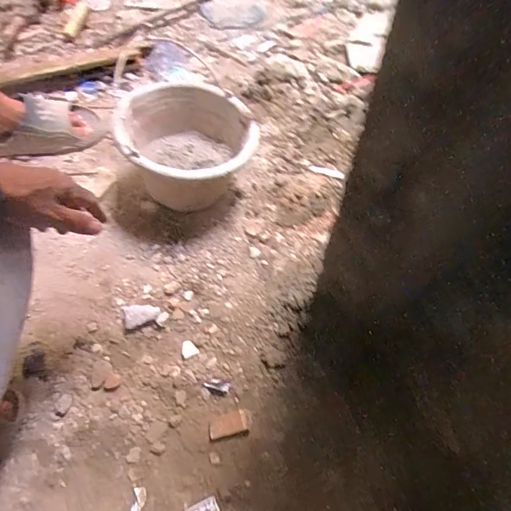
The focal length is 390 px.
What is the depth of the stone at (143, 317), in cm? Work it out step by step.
Edges: (122, 318), (161, 312)
Actual size ≈ 6.5 cm
Size in the image = √((161 − 122)² + (318 − 312)²) = 39 px
Distance from the camera = focal length × actual size / size in the image = 390 × 6.5 / 39 = 65.0 cm
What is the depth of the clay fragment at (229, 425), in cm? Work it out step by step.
Edges: (208, 430), (249, 420)
Actual size ≈ 6.1 cm
Size in the image = √((249 − 208)² + (430 − 420)²) = 42 px
Distance from the camera = focal length × actual size / size in the image = 390 × 6.1 / 42 = 56.6 cm
